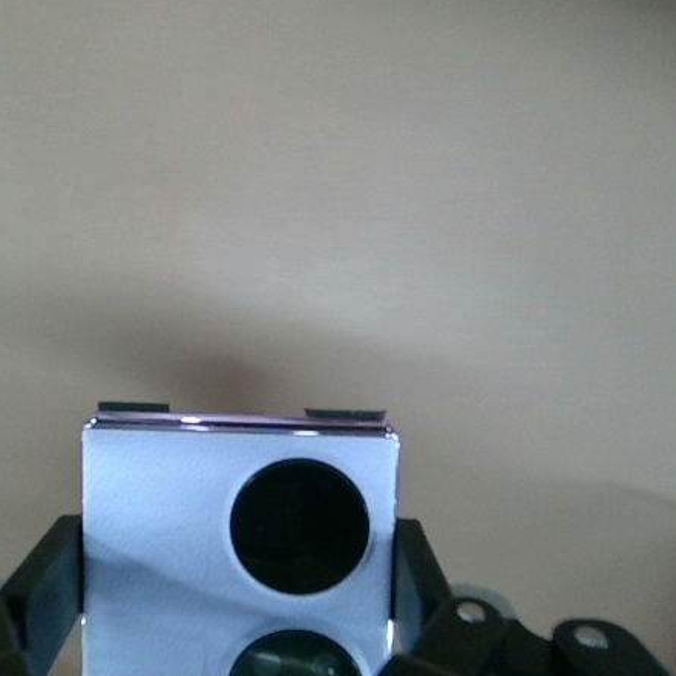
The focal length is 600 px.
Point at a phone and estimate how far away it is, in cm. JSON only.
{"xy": [239, 531], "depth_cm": 13.9}
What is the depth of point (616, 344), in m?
0.306
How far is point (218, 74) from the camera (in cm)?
30.6
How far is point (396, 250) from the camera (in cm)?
30.7
